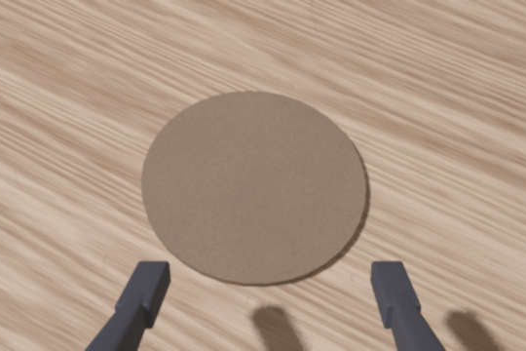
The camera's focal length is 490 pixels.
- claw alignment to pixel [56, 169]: Left 9 cm; up 1 cm
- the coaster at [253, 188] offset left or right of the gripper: Left 1 cm
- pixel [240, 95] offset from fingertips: Left 2 cm; up 3 cm; forward 11 cm
